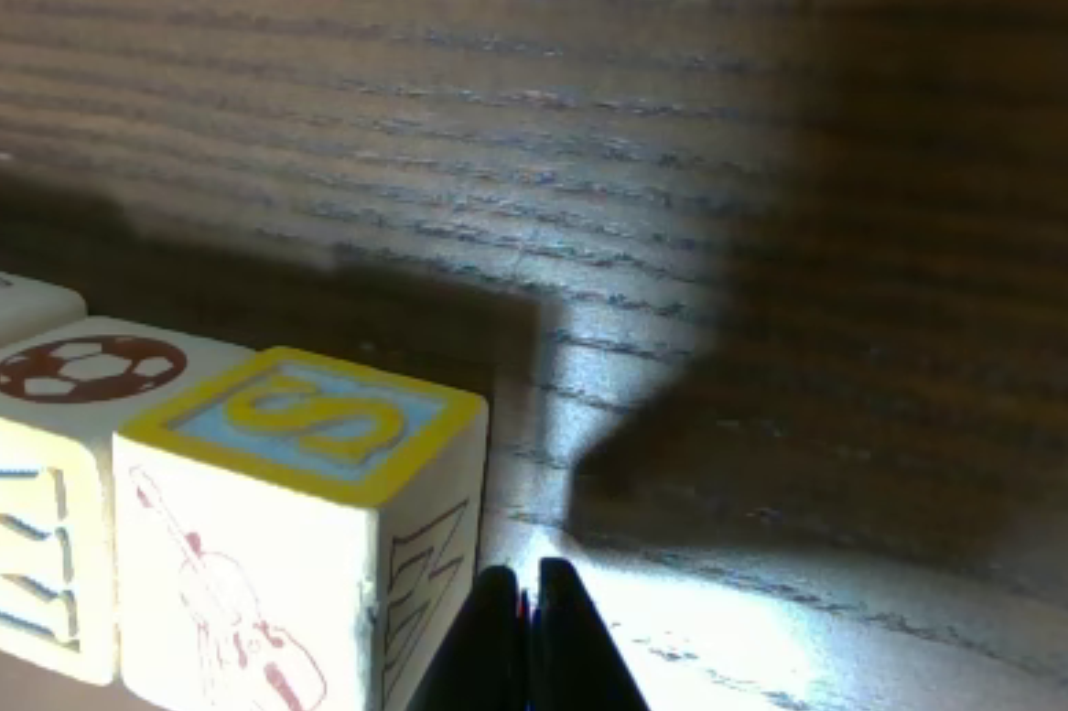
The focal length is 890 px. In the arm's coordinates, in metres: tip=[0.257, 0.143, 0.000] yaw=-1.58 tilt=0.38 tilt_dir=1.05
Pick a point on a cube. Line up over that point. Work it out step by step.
Cube: pixel (303, 468)
Going straight down, the gripper lands at: (548, 573)
Gap right in the picture ~ -0.015 m
Gap up in the picture ~ 0.023 m
Picture right, in the arm's axes = (cos(yaw), sin(yaw)) = (cos(-1.58), sin(-1.58)) = (-0.009, -1.000)
Picture up, in the arm's axes = (-sin(yaw), cos(yaw)) = (1.000, -0.009)
Move = gap right * picture right + gap up * picture up = -0.015 * (-0.009, -1.000) + 0.023 * (1.000, -0.009) = (0.023, 0.015) m
Goal = tip + move = (0.257, 0.143) + (0.023, 0.015) = (0.280, 0.158) m
Distance to move = sqrt(0.023**2 + 0.015**2) = 0.027 m
Lined up to begin with (within 0.02 m)? 0.027 >= 0.02, so no
